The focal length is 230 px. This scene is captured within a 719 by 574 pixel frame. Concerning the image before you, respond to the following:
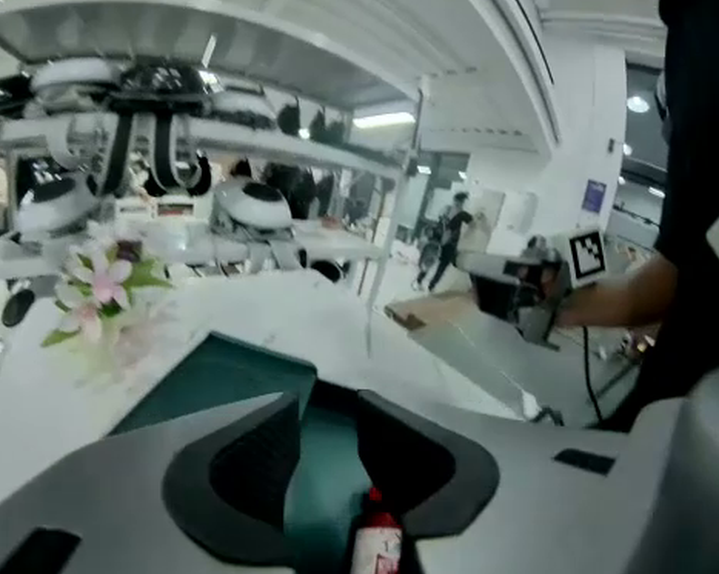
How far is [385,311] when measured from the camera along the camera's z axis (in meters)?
2.68

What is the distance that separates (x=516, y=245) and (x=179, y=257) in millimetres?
3956

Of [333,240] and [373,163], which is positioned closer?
[373,163]

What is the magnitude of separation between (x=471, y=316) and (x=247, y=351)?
9.650 ft

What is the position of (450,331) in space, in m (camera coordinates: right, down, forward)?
(0.900, 0.440, 2.258)

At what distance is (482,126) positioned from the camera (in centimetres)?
308.5

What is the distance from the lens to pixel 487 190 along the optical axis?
336.1 cm

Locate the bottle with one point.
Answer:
[374,560]

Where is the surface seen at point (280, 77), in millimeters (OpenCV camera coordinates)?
(-361, -1065, 884)

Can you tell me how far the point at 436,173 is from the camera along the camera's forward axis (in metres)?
4.33

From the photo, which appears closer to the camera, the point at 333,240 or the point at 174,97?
the point at 174,97

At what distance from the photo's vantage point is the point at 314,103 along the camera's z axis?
1.19 metres

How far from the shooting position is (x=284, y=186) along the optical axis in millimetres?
1312

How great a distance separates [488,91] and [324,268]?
2668mm

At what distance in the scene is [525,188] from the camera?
10.223 feet

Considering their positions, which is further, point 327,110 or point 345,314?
point 327,110

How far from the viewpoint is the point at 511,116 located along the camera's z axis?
7.553 ft

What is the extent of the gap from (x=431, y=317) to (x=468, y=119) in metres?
3.00
